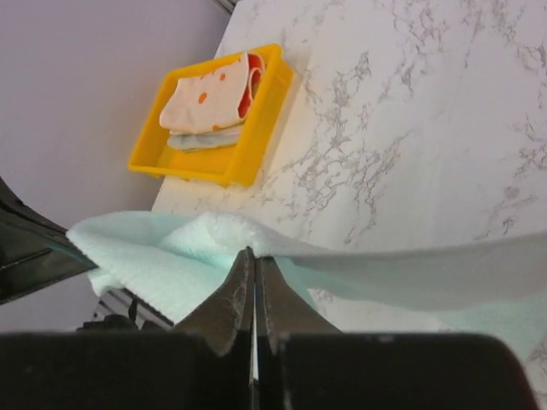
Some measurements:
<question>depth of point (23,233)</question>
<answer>27.2 cm</answer>
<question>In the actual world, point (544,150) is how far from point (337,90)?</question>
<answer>29.4 cm</answer>
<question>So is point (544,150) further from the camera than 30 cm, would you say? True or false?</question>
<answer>True</answer>
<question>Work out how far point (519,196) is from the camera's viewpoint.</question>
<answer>37.9 cm</answer>
